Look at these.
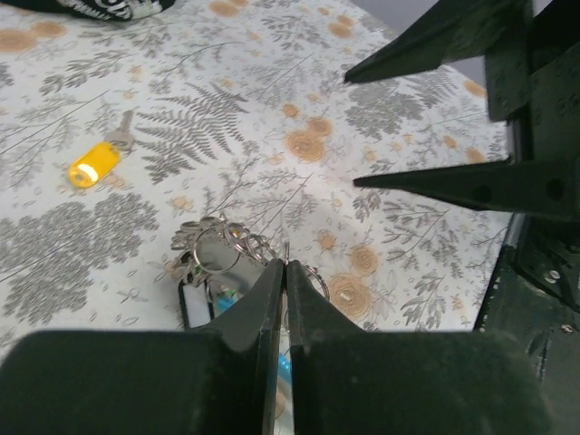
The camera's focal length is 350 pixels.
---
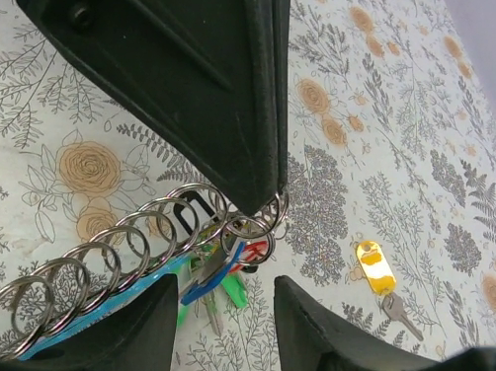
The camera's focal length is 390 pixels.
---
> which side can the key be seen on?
right
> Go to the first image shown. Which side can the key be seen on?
left
